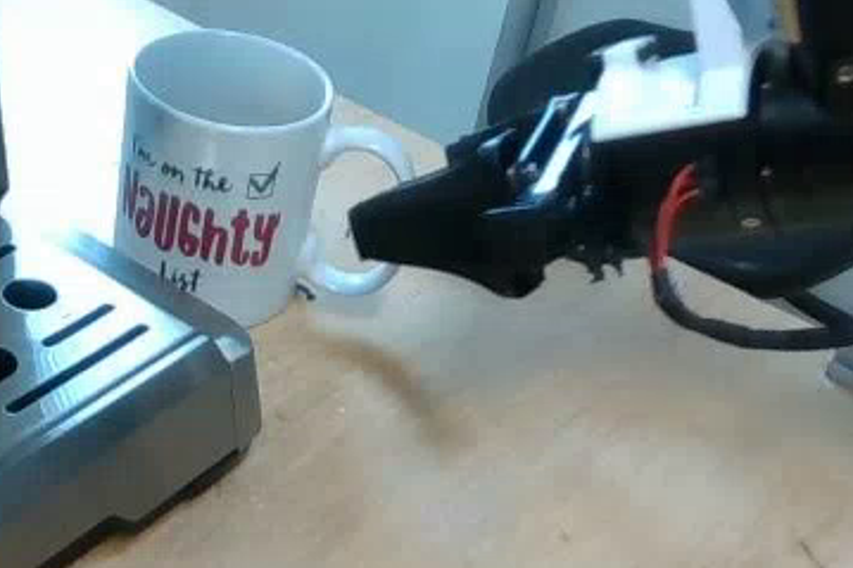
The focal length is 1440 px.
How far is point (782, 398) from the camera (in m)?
0.616
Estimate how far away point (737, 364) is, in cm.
63.2
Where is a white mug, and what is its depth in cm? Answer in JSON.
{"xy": [231, 136], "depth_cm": 53.0}
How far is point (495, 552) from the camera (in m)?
0.518
